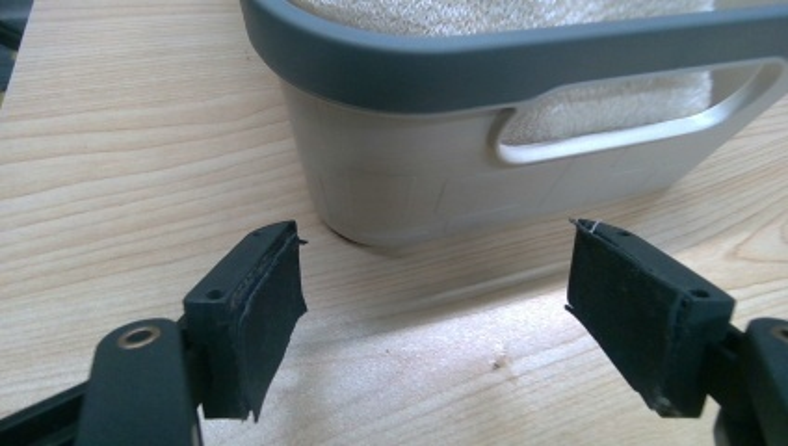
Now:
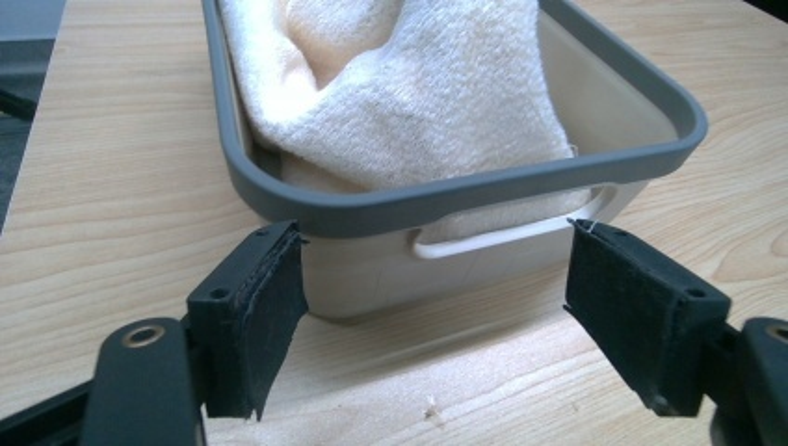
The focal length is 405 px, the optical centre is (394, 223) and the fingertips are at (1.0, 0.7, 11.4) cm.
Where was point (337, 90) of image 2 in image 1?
out of view
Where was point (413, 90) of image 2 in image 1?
out of view
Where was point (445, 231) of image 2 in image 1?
[536, 126]
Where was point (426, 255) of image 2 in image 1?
[509, 159]
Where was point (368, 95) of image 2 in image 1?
out of view
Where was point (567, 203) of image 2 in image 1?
[691, 102]
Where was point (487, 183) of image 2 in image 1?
[621, 35]
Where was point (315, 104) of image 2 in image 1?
out of view
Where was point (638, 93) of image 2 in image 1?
out of view
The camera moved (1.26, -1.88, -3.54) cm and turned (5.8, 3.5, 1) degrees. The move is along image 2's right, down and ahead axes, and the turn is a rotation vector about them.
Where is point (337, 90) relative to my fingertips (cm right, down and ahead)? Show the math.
Match in image 1: out of view, so can't triangulate
Estimated depth ~ 14.4 cm
Right of the camera = (x - centre x) * depth / focal length = (337 - 394) * 14.4 / 405 = -2.0 cm
Down from the camera = (y - centre y) * depth / focal length = (90 - 223) * 14.4 / 405 = -4.7 cm
From the fingertips = (right, down, depth) - fingertips = (-2.0, -4.7, 14.4) - (1.0, 0.7, 11.4) = (-3.0, -5.4, 3.0) cm
Between the fingers? no
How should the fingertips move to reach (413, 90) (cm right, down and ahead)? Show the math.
Match in image 1: out of view, so can't triangulate
Estimated depth ~ 13.2 cm
Right of the camera = (x - centre x) * depth / focal length = (413 - 394) * 13.2 / 405 = 0.6 cm
Down from the camera = (y - centre y) * depth / focal length = (90 - 223) * 13.2 / 405 = -4.3 cm
From the fingertips = (right, down, depth) - fingertips = (0.6, -4.3, 13.2) - (1.0, 0.7, 11.4) = (-0.4, -5.0, 1.8) cm
Between the fingers? no
